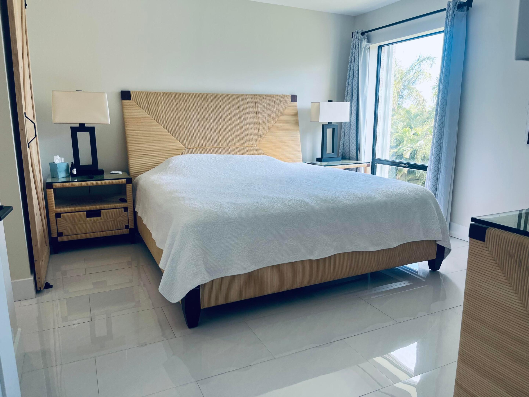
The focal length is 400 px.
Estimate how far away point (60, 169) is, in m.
3.624
